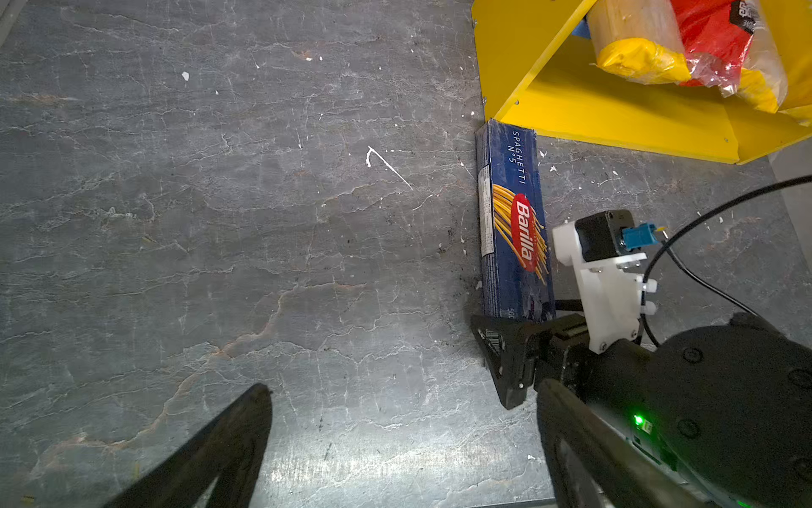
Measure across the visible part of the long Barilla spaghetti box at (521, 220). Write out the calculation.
Real size: about 7.6 cm
Edge pixels: (480, 222), (544, 219)
Apparent size = sqrt((544 - 480)^2 + (222 - 219)^2) = 64 px
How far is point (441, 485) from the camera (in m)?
0.258
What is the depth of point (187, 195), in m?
0.270
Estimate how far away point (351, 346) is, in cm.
27.0
